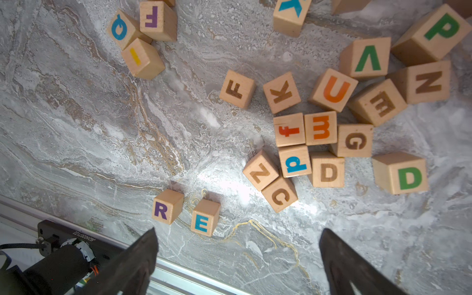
Query: How far ahead along the tool axis is the block located at (400, 175) from the TCP, in cm? A rough figure will do. Number only.
Result: 7
Query: In this wrist-cam shot, is the block located at (400, 175) right of the fingers?
Result: Yep
